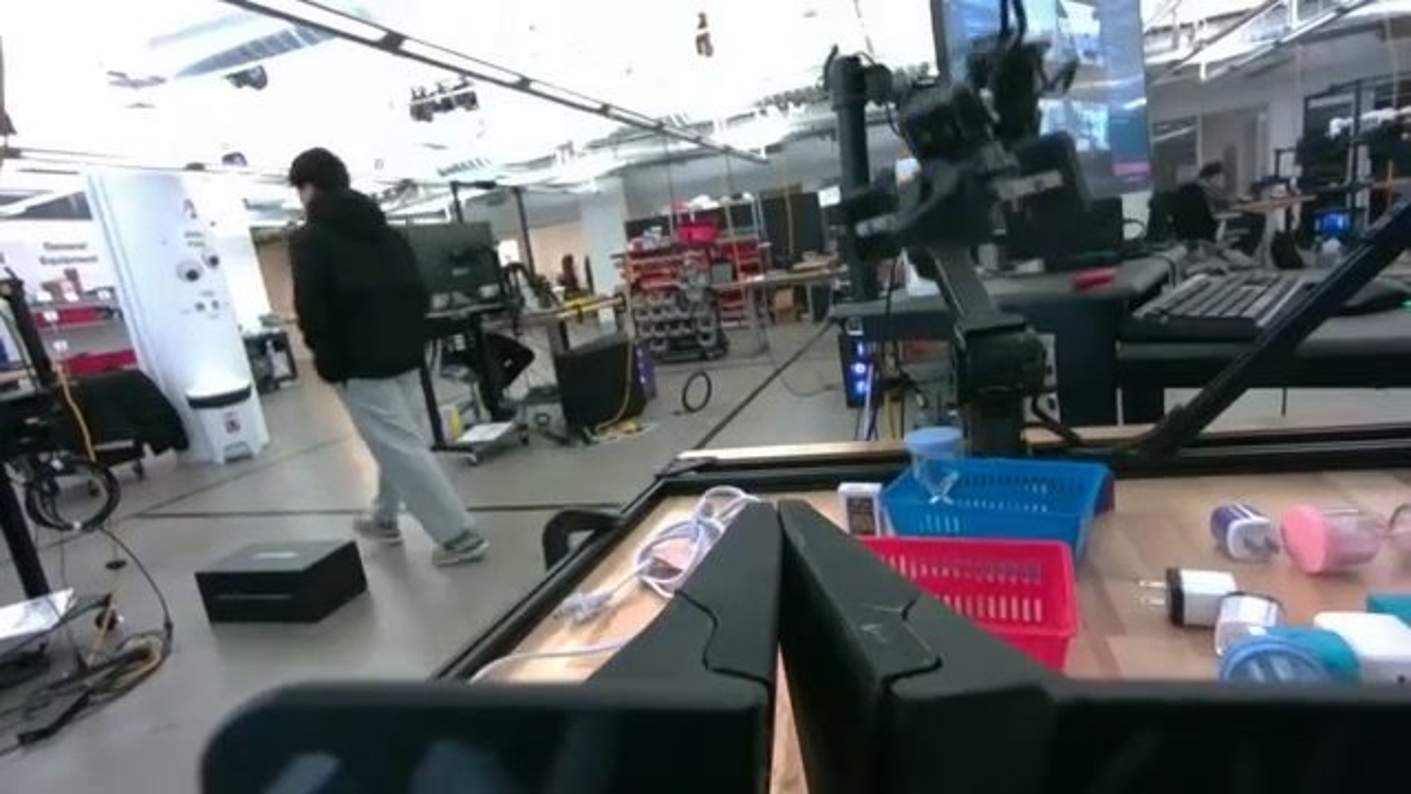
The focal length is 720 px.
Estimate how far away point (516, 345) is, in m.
4.616
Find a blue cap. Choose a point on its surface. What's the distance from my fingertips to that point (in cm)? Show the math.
Where the fingertips would meet: pixel (778, 528), depth ~ 11.0 cm
Blue cap: pixel (933, 442), depth ~ 55.8 cm
Forward = object depth - fingertip depth = 55.8 - 11.0 = 44.8 cm
Right of the fingertips ~ 16.3 cm
Down from the fingertips ~ 1.1 cm
Total distance = sqrt(forward**2 + right**2 + down**2) = sqrt(44.8**2 + 16.3**2 + 1.1**2) = 47.7 cm
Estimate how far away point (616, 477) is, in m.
3.678
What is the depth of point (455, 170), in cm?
514.9
